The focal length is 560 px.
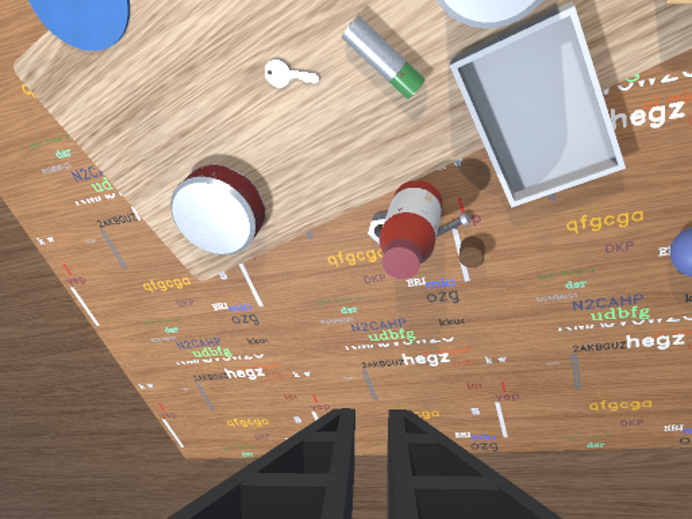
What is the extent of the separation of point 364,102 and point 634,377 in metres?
0.395

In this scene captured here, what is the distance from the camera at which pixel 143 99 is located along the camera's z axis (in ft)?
1.705

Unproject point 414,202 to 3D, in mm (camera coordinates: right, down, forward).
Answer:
(58, -48, 464)

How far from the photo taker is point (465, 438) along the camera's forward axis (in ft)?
2.217

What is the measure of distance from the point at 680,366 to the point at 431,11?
1.380ft

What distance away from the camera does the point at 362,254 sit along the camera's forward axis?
55.8 cm

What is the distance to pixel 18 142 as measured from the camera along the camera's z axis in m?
0.583

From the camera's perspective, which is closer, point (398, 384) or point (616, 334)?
point (616, 334)

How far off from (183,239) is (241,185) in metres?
0.121

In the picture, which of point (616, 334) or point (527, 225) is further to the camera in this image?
point (616, 334)

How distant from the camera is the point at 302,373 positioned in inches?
26.71

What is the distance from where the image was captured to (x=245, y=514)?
71 mm

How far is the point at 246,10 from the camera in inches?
17.79

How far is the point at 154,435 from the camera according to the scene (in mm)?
1983

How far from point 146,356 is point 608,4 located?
2.089ft

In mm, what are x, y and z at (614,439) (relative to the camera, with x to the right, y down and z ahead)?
(308, 207, 619)

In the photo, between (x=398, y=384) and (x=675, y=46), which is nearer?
(x=675, y=46)
